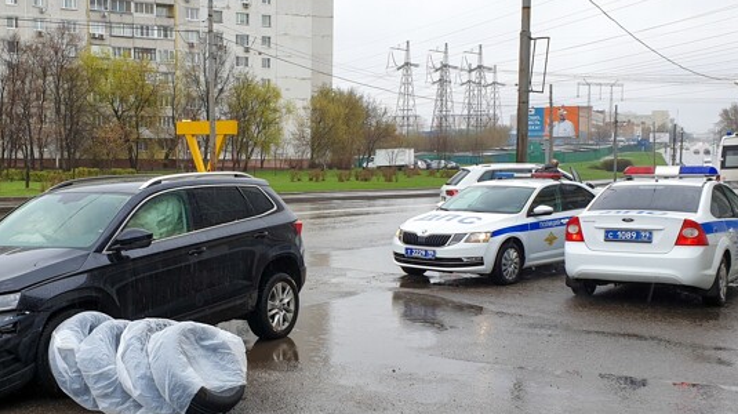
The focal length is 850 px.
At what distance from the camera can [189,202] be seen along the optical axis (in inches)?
301

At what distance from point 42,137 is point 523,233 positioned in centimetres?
5336

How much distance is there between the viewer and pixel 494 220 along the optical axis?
12.8 metres

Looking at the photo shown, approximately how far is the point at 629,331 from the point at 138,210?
17.6 ft

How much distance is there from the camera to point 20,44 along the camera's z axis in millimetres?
70563

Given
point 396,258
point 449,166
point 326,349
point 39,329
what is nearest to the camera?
point 39,329

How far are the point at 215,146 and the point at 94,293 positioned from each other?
2409 centimetres

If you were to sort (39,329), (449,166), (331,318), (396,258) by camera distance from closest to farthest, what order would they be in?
1. (39,329)
2. (331,318)
3. (396,258)
4. (449,166)

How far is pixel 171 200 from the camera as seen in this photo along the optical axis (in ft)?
24.4

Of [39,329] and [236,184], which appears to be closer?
[39,329]

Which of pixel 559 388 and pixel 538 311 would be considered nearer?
pixel 559 388

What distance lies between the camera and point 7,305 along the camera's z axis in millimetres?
5635

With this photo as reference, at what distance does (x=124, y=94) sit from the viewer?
235 ft

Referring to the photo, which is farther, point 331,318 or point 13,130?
point 13,130

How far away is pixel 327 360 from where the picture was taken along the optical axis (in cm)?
763

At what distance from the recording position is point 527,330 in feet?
30.5

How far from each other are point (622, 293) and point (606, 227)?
1.37 meters

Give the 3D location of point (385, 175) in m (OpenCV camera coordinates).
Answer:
(1.18, -2.28, 63.54)

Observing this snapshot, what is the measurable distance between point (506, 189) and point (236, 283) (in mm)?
7029

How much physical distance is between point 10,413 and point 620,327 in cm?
646

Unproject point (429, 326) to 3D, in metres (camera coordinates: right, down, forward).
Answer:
(0.66, 1.32, 9.44)

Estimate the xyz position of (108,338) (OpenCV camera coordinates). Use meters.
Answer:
(-1.83, 0.92, 5.80)

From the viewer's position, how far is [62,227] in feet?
22.6
